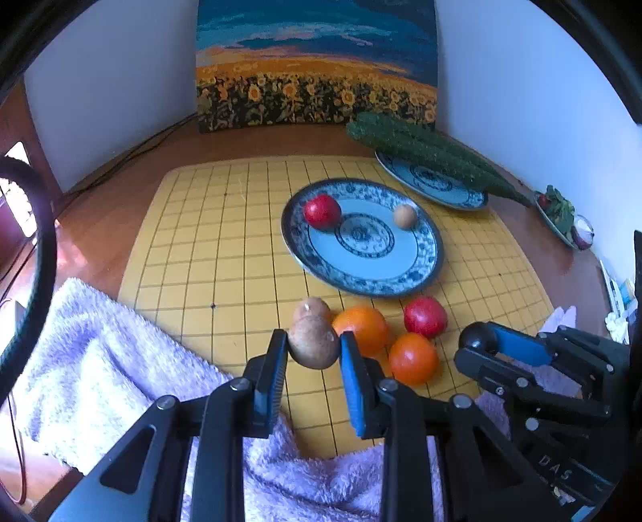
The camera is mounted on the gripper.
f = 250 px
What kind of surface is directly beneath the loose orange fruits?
They rest on a yellow board marked with a dark grid.
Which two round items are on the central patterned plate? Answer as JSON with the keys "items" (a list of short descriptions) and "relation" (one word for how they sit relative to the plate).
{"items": ["red round item", "small brown round item"], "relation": "on"}
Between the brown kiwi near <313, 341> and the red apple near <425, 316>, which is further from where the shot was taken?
The red apple.
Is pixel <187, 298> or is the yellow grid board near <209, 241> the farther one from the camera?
The yellow grid board near <209, 241>.
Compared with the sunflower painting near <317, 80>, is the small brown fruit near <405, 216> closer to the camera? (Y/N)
Y.
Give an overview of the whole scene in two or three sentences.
A robot gripper with dark fingers and blue pads reaches over a tabletop holding fruit, vegetables and blue-and-white patterned plates. A pale purple cloth lies in the foreground. A painting of sunflowers under a blue and orange sky stands at the back.
